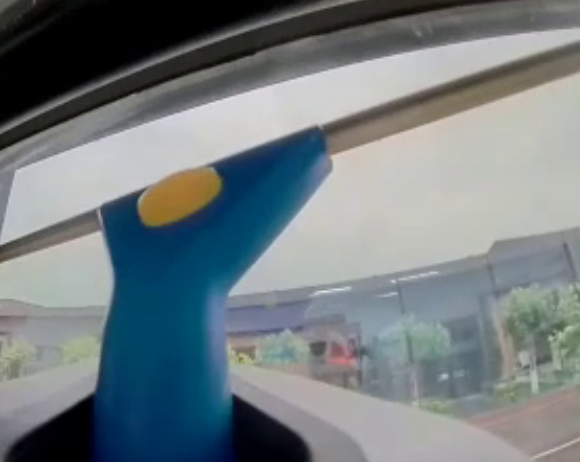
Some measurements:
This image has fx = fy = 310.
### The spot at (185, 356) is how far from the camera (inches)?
2.7 in

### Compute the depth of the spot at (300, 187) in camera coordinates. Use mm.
99 mm

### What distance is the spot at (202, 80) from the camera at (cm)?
20.5 cm

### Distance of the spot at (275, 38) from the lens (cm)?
19.2 cm

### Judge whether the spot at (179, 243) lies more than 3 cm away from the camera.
Yes

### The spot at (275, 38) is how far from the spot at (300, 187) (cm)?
14.6 cm

